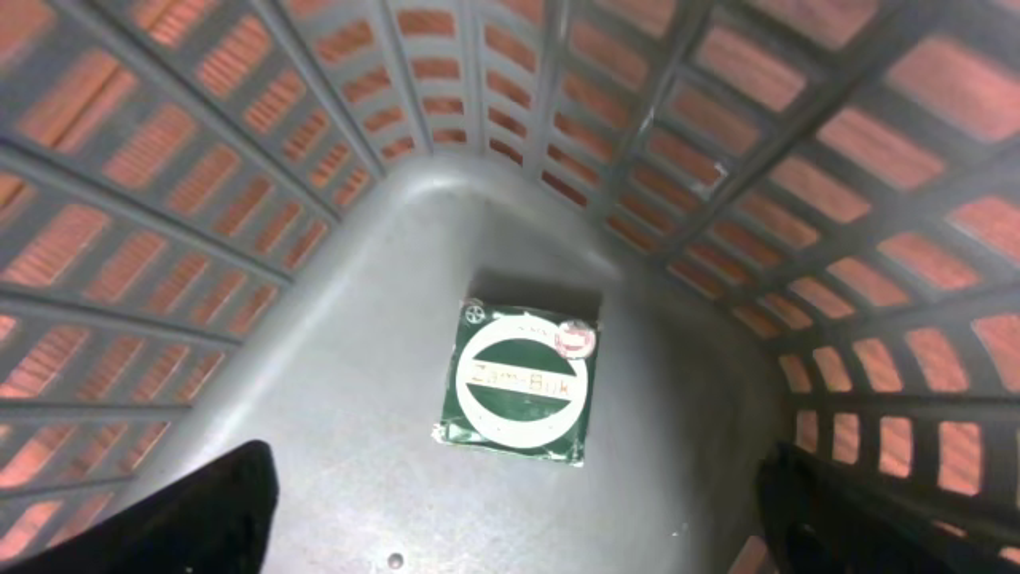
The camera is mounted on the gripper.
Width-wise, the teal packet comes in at 2.4 inches.
